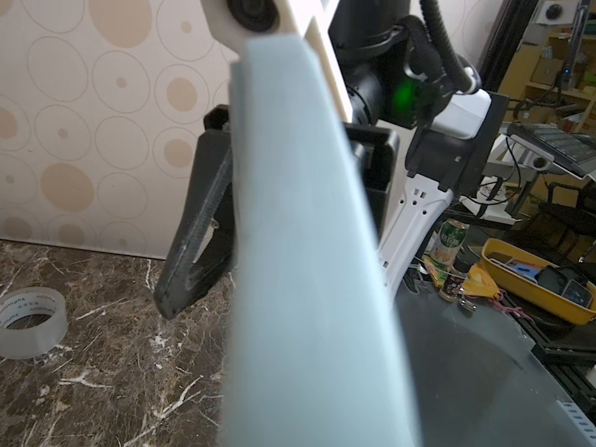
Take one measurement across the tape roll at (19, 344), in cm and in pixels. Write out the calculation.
True size ~ 10.4 cm
Edges: (19, 290), (36, 356)
Apparent size = sqrt((36 - 19)**2 + (356 - 290)**2) = 68 px
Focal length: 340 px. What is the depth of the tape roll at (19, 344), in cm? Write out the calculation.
Depth = focal length * true size / apparent size = 340 * 10.4 / 68 = 52.0 cm
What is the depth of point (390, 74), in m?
0.25
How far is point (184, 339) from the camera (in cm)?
57.3
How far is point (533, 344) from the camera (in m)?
0.75
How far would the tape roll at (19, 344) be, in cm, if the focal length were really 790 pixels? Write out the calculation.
Depth = focal length * true size / apparent size = 790 * 10.4 / 68 = 120.8 cm
